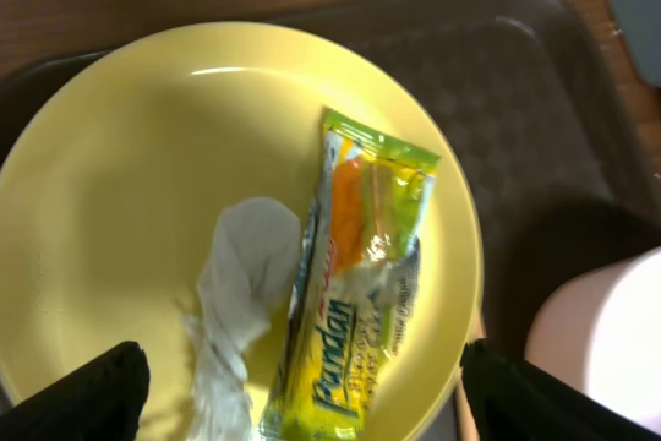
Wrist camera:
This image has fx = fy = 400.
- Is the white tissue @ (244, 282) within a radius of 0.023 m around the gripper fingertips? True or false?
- False
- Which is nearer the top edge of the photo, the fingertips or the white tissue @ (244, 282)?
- The white tissue @ (244, 282)
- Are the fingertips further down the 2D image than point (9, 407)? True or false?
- False
